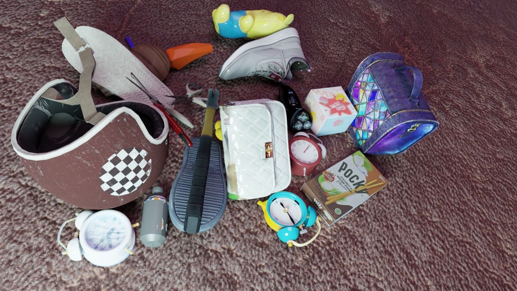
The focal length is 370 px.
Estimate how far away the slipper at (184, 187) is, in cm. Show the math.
Edge pixels: (196, 137), (184, 231)
True span parallel to the image plane ≈ 18.5 cm
Apparent span = sqrt((196 - 184)^2 + (231 - 137)^2) = 95 px
Distance from the camera = focal length * true span / apparent span = 370 * 18.5 / 95 = 72.1 cm
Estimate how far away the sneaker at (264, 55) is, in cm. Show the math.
Edge pixels: (218, 77), (301, 46)
True span parallel to the image plane ≈ 22.8 cm
Apparent span = sqrt((301 - 218)^2 + (77 - 46)^2) = 89 px
Distance from the camera = focal length * true span / apparent span = 370 * 22.8 / 89 = 94.8 cm
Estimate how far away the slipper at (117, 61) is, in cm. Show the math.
Edge pixels: (76, 26), (172, 107)
True span parallel to the image plane ≈ 27.3 cm
Apparent span = sqrt((172 - 76)^2 + (107 - 26)^2) = 126 px
Distance from the camera = focal length * true span / apparent span = 370 * 27.3 / 126 = 80.2 cm
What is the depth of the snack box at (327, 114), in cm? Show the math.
Edge pixels: (307, 110), (356, 110)
True span parallel to the image plane ≈ 12.2 cm
Apparent span = 356 - 307 = 49 px
Distance from the camera = focal length * true span / apparent span = 370 * 12.2 / 49 = 92.1 cm
